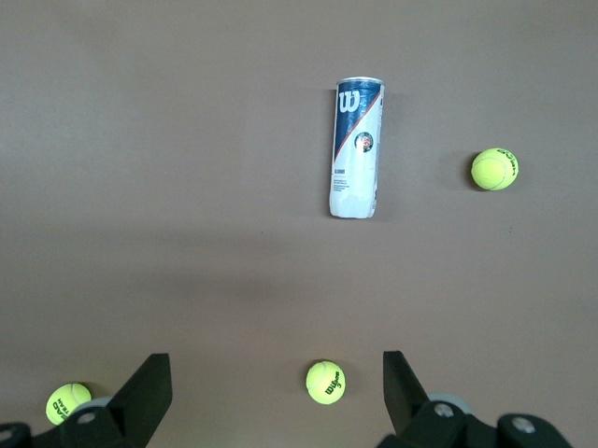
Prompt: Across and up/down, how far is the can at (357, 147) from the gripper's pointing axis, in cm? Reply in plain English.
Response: The in-plane displacement from the gripper axis to the can at (357, 147) amounts to 9.9 cm right and 13.1 cm up.

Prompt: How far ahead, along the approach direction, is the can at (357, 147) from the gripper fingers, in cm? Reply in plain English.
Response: Along the tool axis, the can at (357, 147) sits beyond the tool tip by 39.4 cm.

